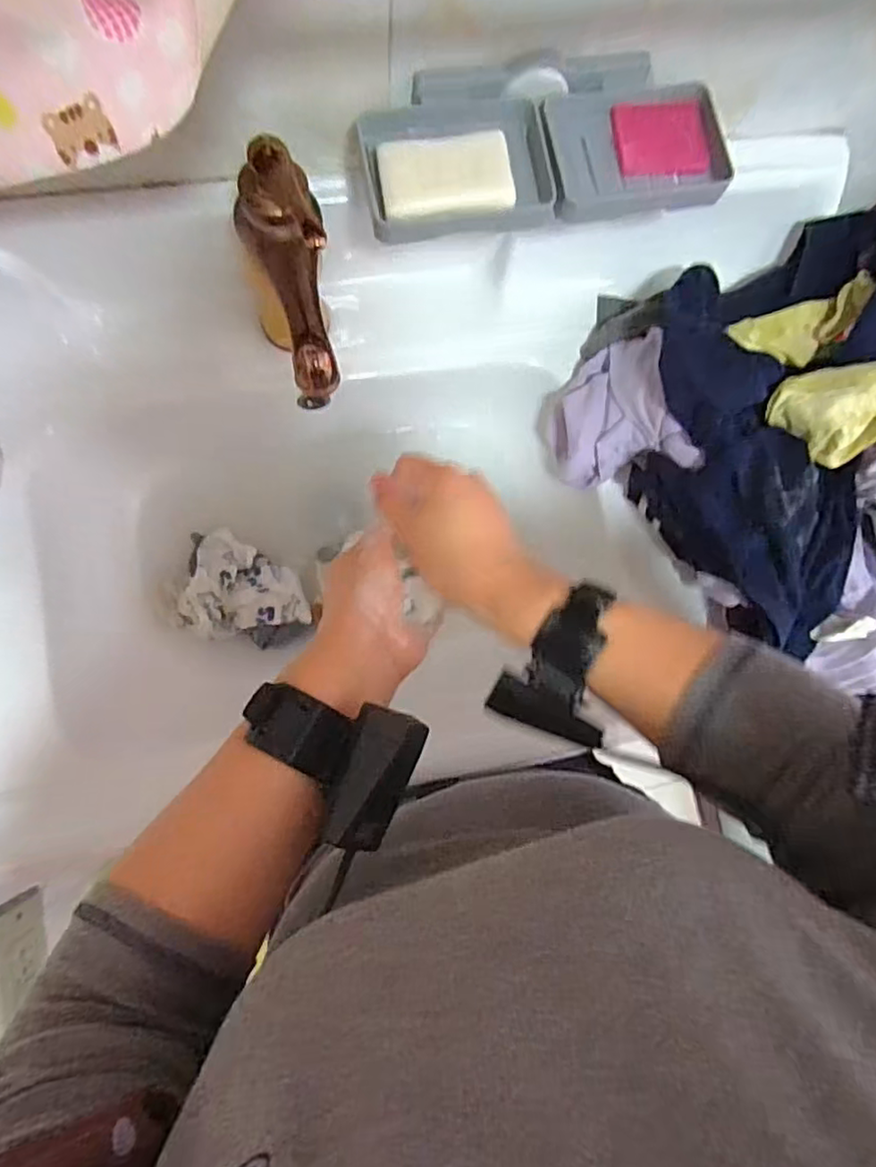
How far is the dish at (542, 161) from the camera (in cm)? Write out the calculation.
Edges: (359, 164), (721, 124)
Physical size ~ 26.1 cm
Size in pixels = sqrt((721 - 359)**2 + (164 - 124)**2) = 364 px
Focal length ~ 630 px
Depth = focal length * physical size / size in pixels = 630 * 26.1 / 364 = 45.2 cm
